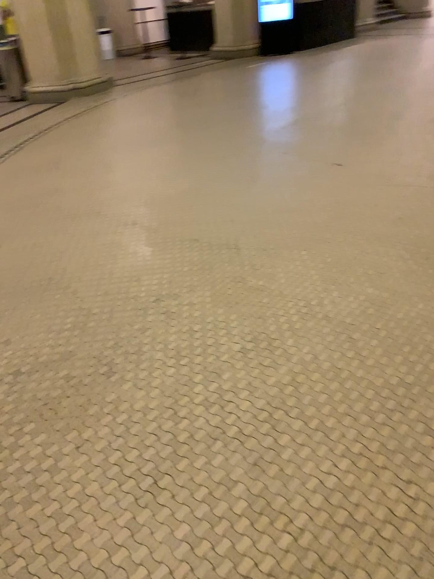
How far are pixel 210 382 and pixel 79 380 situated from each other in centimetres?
53

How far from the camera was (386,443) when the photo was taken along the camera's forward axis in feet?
5.01

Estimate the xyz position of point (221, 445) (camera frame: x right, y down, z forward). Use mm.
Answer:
(18, 531, 1567)

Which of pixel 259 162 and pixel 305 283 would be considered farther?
pixel 259 162

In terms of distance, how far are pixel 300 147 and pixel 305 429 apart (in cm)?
333

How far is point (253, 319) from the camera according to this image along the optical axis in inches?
85.1

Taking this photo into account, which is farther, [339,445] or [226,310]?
[226,310]

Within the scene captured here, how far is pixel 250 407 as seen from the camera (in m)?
1.70

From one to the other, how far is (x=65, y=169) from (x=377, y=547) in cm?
405

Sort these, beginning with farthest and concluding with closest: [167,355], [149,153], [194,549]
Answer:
1. [149,153]
2. [167,355]
3. [194,549]

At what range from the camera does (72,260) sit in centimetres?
282

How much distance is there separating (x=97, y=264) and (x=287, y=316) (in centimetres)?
119

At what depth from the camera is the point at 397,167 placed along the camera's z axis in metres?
3.71

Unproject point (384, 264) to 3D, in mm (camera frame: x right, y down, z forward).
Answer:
(867, -96, 2467)

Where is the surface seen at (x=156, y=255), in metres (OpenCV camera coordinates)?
(-0.35, -0.16, 2.79)

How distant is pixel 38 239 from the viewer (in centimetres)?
314

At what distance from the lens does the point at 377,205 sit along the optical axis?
3125 millimetres

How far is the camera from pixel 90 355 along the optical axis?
2037 mm

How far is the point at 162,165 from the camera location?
4.25 meters

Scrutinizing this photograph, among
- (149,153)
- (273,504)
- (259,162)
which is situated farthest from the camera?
(149,153)

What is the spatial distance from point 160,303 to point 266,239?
2.76 ft

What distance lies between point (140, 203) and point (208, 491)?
8.07ft

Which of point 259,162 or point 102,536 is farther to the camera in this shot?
point 259,162
